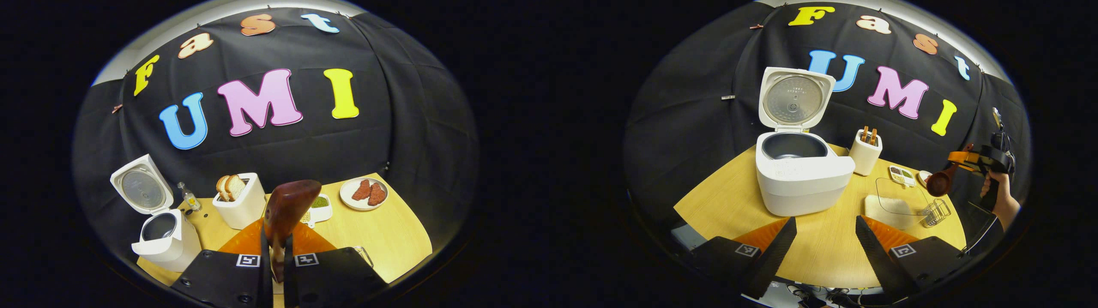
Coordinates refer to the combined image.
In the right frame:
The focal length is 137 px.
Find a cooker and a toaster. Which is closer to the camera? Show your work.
Cooker: at (799, 177), depth ~ 25.0 cm
Toaster: at (866, 151), depth ~ 54.0 cm
Depths: 25.0 < 54.0
Closer: cooker
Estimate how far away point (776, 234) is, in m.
0.102
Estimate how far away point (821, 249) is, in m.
0.279
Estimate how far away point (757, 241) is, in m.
0.085
